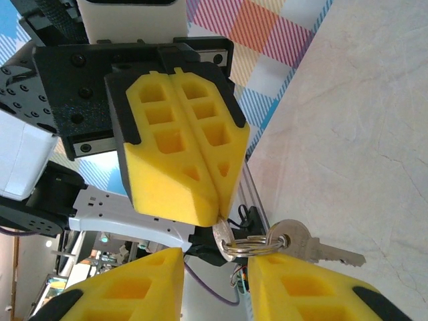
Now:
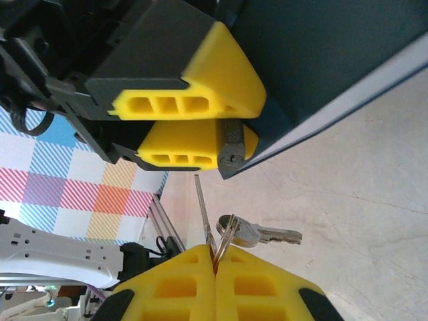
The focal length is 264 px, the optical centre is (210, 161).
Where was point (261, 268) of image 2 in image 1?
on the gripper
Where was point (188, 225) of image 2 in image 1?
[277, 202]
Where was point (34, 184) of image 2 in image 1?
hidden
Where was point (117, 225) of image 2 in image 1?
hidden
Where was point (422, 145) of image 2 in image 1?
out of view
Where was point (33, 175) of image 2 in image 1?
hidden
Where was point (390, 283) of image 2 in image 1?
out of view
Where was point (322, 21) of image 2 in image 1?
out of view
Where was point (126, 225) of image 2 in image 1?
hidden
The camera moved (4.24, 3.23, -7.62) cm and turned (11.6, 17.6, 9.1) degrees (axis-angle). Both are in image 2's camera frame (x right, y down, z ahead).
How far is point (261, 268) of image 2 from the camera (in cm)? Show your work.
Same point in image 1: it moves with the camera, so can't triangulate
Depth ≈ 7.3 cm
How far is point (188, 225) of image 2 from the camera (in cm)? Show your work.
Same point in image 1: (277, 202)
Lens distortion: small
With the camera's turn undone = (277, 202) rotated by (-11.6, -17.6, -9.1) degrees = (206, 252)
Shift in y = 252 − 225 = 27 px
Pixels from centre = 252 − 161 = 91 px
Depth = (focal length × move down − pixels from centre × move ahead) / shift = (264 × 3.23 − 91 × (-7.62)) / 27 = (852.72 − (-693.42)) / 27 = 1546.14 / 27 = 57.3 cm
